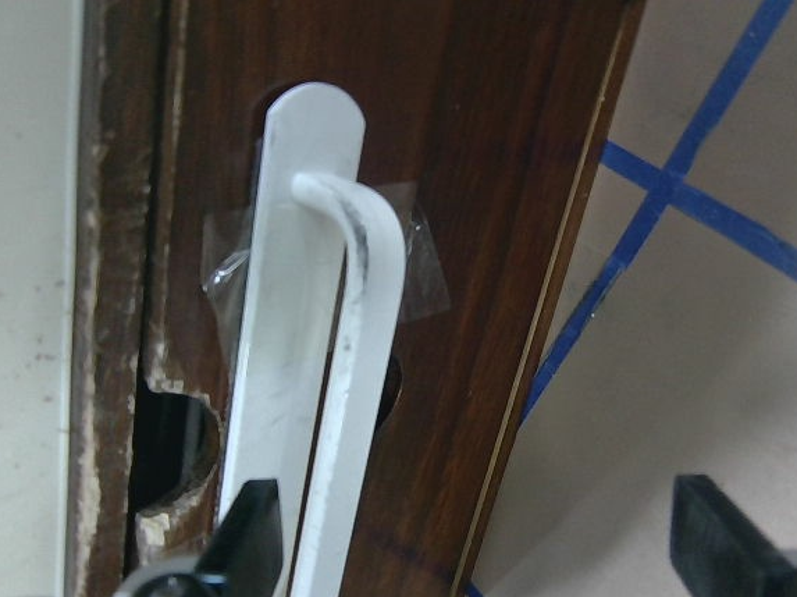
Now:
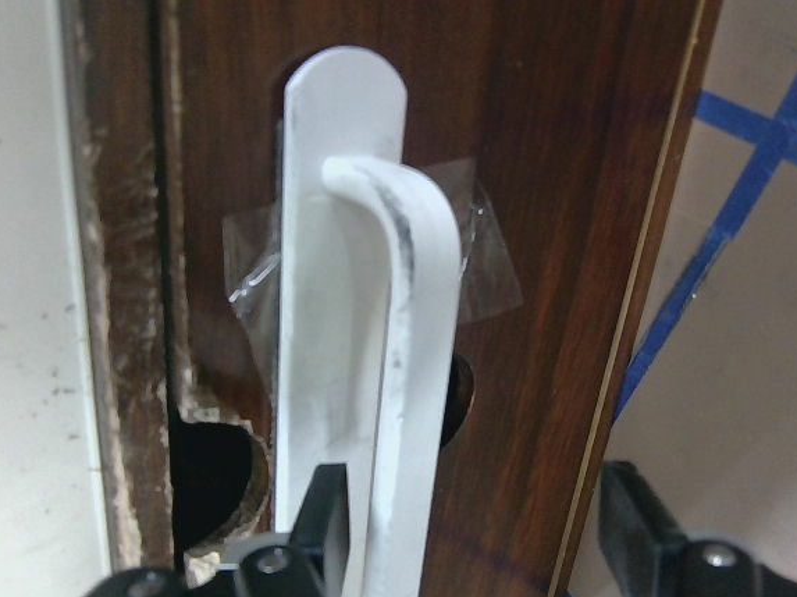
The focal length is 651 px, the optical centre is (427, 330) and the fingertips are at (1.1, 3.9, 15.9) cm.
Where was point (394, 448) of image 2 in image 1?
[339, 419]
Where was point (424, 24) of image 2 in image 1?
[382, 69]
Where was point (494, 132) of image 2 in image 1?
[433, 162]
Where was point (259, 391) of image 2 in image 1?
[219, 369]
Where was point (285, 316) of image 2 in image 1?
[249, 305]
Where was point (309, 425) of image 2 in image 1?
[260, 402]
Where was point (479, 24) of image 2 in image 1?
[426, 72]
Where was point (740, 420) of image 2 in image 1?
[626, 424]
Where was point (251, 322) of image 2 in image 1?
[219, 307]
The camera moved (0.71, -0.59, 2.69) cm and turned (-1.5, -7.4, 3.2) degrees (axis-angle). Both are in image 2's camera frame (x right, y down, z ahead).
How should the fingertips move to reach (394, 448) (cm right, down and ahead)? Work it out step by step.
Same point in image 1: (339, 419)
Lens distortion: small
Without the rotation = (339, 419) rotated by (1.5, 7.4, -3.2) degrees = (428, 403)
Disparity in y = 403 - 448 = -45 px
Pixels from centre = 403 - 330 = 73 px
Depth = (focal length * move down - pixels from centre * move ahead) / disparity = (651 * (-0.59) - 73 * 2.69) / (-45) = (-384.09 - 196.37) / (-45) = -580.46 / (-45) = 12.9 cm
Right of the camera = (x - centre x) * depth / focal length = (394 - 427) * 12.9 / 651 = -0.7 cm
Down from the camera = (y - centre y) * depth / focal length = (448 - 330) * 12.9 / 651 = 2.3 cm
Offset = (right, down, depth) - fingertips = (-0.7, 2.3, 12.9) - (1.1, 3.9, 15.9) = (-1.8, -1.6, -3.0) cm
Would the fingertips close on that exact spot? no
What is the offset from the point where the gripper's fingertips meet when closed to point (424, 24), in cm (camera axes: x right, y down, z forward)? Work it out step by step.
Same point in image 1: (382, 69)
Lens distortion: small
Without the rotation = (382, 69) rotated by (1.5, 7.4, -3.2) degrees = (451, 50)
Disparity in x = 451 - 424 = 27 px
Pixels from centre = 451 - 427 = 24 px
Depth = (focal length * move right - pixels from centre * move ahead) / disparity = (651 * 0.71 - 24 * 2.69) / 27 = (462.21 - 64.56) / 27 = 397.65 / 27 = 14.7 cm
Right of the camera = (x - centre x) * depth / focal length = (424 - 427) * 14.7 / 651 = -0.1 cm
Down from the camera = (y - centre y) * depth / focal length = (24 - 330) * 14.7 / 651 = -6.9 cm
Offset = (right, down, depth) - fingertips = (-0.1, -6.9, 14.7) - (1.1, 3.9, 15.9) = (-1.2, -10.8, -1.2) cm
Would the fingertips close on that exact spot? no
